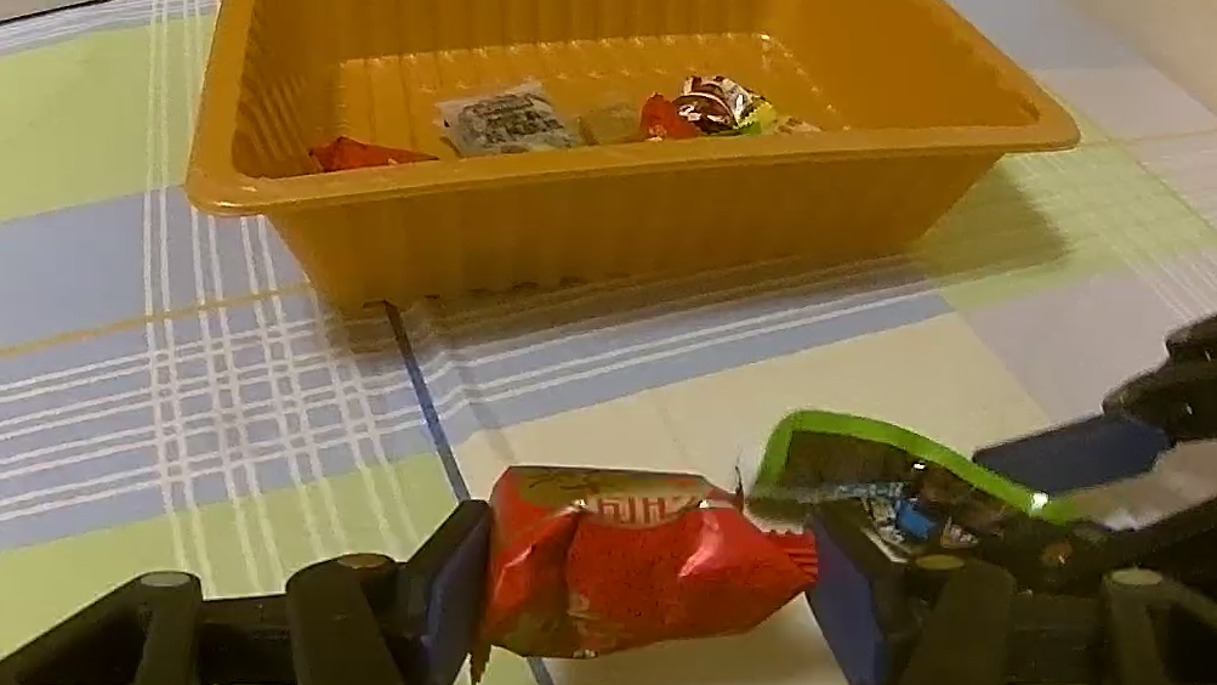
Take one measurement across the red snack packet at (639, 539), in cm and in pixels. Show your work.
Real size ≈ 2.8 cm
Edge pixels: (634, 472), (648, 643)
Size in pixels = sqrt((648 - 634)^2 + (643 - 472)^2) = 172 px
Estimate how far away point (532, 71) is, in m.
0.38
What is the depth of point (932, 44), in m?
0.33
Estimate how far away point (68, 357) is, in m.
0.23
